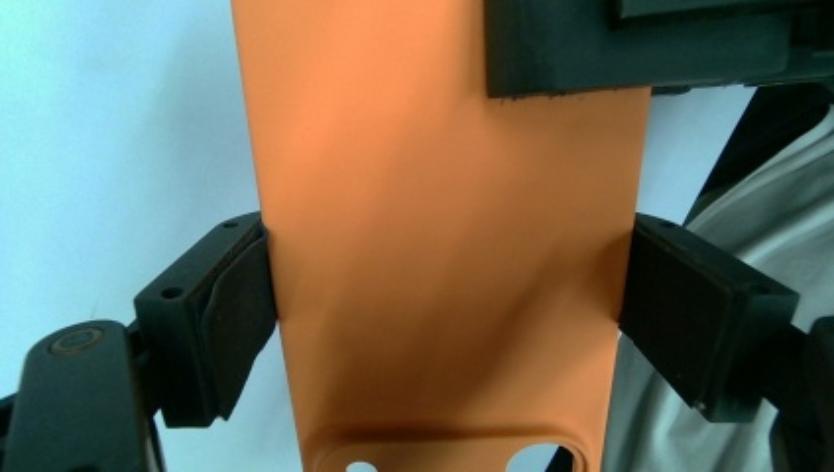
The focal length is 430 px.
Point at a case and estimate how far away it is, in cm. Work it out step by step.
Location: (443, 197)
Edges: (270, 236), (630, 236)
Apparent size = 630 - 270 = 360 px
Actual size ≈ 6.8 cm
Distance from the camera = focal length * actual size / apparent size = 430 * 6.8 / 360 = 8.1 cm
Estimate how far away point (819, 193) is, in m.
0.255
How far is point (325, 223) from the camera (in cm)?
8.0
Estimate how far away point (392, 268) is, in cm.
8.2
